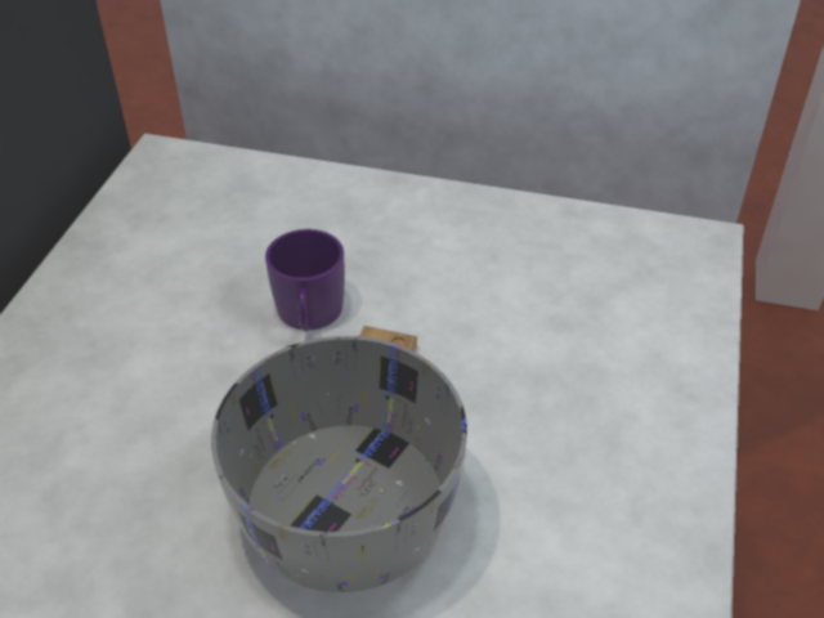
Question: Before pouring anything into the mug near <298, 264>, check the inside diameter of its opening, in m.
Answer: around 0.083 meters

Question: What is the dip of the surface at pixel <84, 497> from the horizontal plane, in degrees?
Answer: around 0°

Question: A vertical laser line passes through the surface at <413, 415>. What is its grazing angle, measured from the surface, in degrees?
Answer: around 10°

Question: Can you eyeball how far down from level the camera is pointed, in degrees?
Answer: around 44°

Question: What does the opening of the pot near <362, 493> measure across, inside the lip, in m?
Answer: around 0.231 meters

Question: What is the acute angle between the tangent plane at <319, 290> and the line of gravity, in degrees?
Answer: around 2°

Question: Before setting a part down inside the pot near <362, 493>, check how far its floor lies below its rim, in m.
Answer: around 0.118 meters

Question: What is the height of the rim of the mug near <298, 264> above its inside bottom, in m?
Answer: around 0.084 meters

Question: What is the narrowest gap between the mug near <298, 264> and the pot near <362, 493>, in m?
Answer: around 0.108 meters

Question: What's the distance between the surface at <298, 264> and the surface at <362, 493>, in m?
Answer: around 0.331 meters

